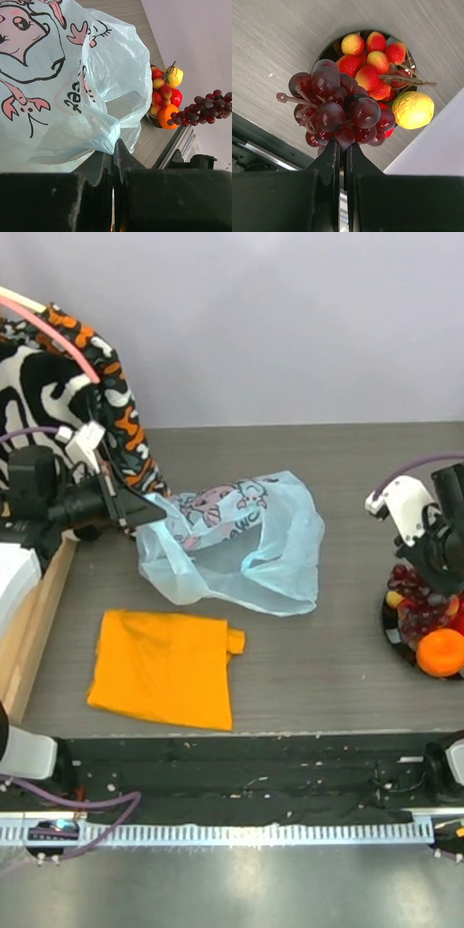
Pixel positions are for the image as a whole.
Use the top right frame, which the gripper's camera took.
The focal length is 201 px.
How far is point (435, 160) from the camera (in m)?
0.48
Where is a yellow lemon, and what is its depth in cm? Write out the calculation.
Position in the image: (413, 109)
Edges: (408, 91), (420, 127)
Size in the image = √((420 − 408)² + (127 − 91)²) = 38 px
True size ≈ 7.1 cm
Depth = focal length × true size / size in the image = 201 × 7.1 / 38 = 37.6 cm
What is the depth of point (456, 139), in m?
0.47
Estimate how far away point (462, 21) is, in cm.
41.6
